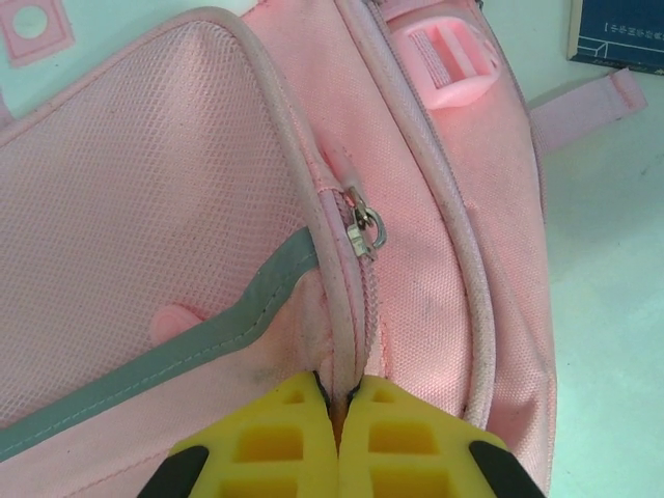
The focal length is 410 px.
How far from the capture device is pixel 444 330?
0.368ft

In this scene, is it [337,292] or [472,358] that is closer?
[337,292]

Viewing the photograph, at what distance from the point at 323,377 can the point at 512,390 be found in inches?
2.76

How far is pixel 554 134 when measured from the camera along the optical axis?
23.4 cm

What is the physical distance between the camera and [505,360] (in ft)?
0.41

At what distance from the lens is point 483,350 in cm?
11.3

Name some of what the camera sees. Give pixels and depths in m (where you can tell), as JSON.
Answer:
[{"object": "student bag", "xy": [415, 208], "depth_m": 0.118}, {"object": "slotted pink plastic buckle", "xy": [451, 67]}, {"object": "grey reflective strip", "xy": [188, 363]}, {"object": "fine mesh panel", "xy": [136, 176]}]

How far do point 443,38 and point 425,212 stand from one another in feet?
0.26

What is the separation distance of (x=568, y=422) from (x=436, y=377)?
17.0cm

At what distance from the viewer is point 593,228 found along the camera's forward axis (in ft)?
0.77

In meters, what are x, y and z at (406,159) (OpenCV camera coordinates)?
(0.022, -0.027, 0.122)

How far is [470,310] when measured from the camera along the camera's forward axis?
115 mm

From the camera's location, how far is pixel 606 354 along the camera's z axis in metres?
0.23

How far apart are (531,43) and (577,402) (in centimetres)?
20.8

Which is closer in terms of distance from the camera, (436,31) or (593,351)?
(436,31)

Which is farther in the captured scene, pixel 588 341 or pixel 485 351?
pixel 588 341

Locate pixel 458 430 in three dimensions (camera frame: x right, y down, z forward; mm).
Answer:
(21, 30, 67)

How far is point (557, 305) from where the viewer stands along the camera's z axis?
0.23 meters
